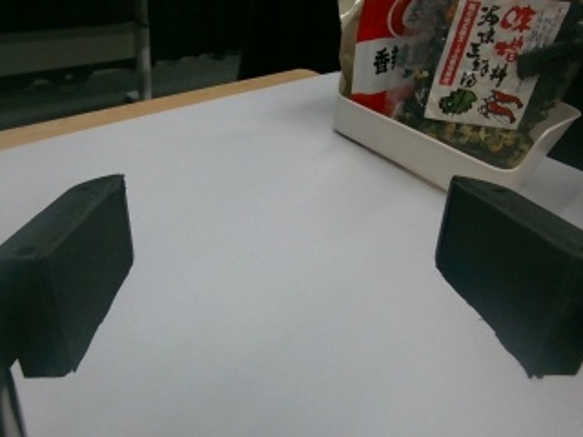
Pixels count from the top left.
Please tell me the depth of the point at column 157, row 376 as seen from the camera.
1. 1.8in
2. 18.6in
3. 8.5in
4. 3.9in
3

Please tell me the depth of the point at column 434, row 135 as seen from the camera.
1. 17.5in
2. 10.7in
1

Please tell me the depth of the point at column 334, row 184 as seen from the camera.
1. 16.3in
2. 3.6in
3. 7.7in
1

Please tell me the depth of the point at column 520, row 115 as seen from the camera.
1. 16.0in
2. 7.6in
1

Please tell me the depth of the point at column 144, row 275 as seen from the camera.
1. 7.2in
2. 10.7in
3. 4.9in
2

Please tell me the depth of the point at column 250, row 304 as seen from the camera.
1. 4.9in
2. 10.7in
2

